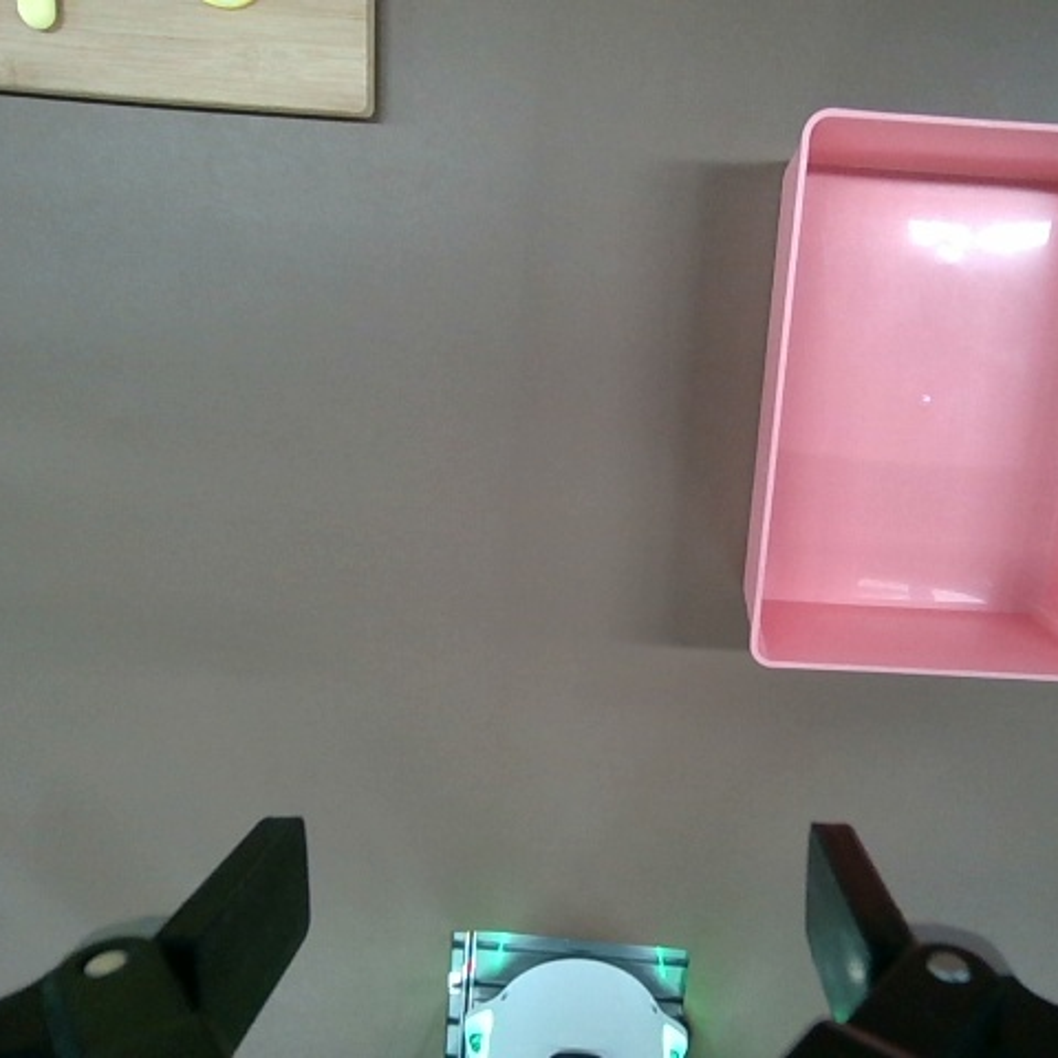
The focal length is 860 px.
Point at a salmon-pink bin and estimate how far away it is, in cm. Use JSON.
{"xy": [946, 635], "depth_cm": 58.0}
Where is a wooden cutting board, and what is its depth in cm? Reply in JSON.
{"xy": [243, 87], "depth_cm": 53.1}
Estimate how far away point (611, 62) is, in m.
0.535
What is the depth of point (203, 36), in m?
0.523
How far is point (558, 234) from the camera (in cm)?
56.1
